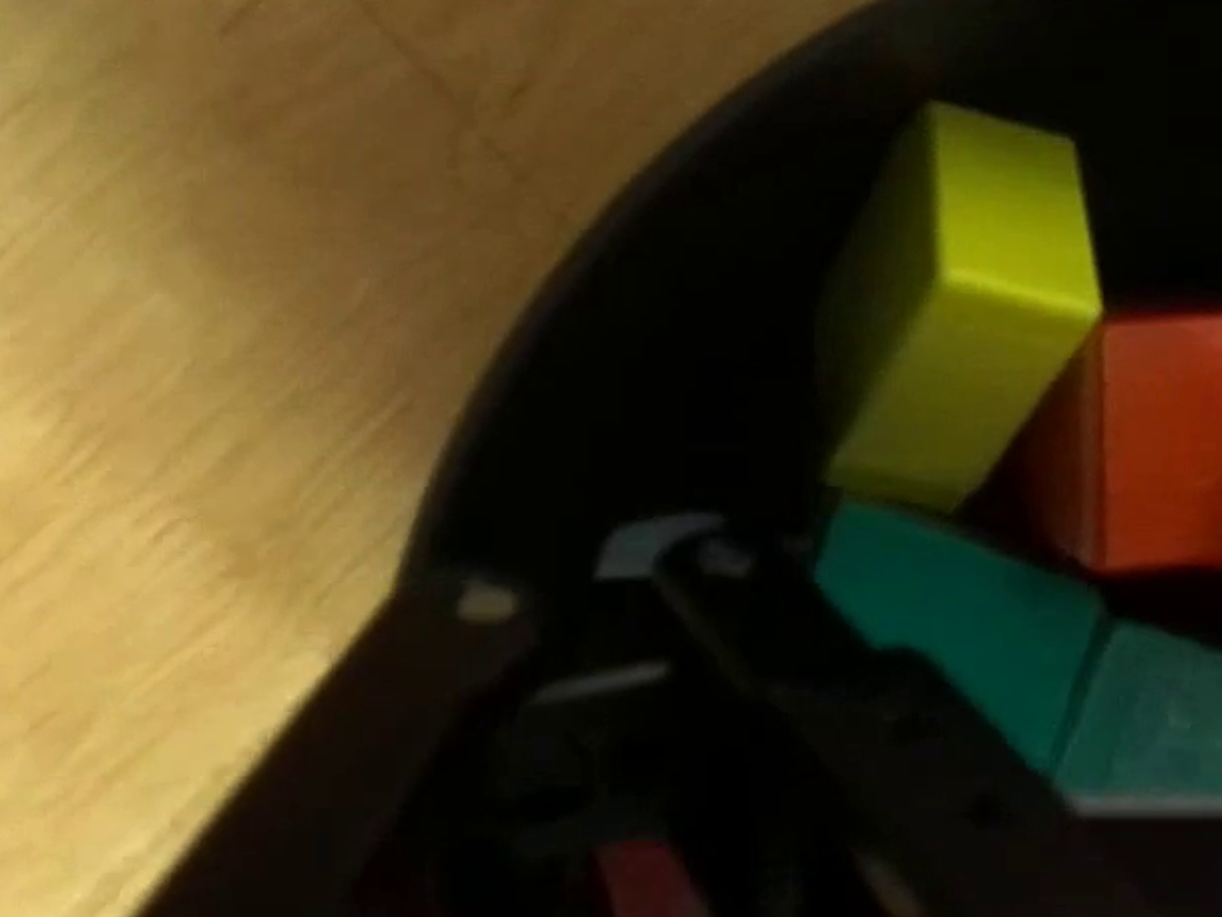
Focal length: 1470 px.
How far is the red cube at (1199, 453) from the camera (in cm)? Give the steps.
Real size ~ 2.7 cm
Edges: (1199, 310), (1199, 566)
Size in the image = 566 - 310 = 256 px
Depth = focal length * real size / size in the image = 1470 * 2.7 / 256 = 15.5 cm
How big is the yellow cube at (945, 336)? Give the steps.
Real size ~ 4.3 cm
Edges: (865, 497), (1047, 132)
Size in the image = sqrt((1047 - 865)**2 + (497 - 132)**2) = 408 px
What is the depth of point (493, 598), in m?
0.11
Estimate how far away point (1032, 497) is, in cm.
16.5
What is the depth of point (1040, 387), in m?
0.15
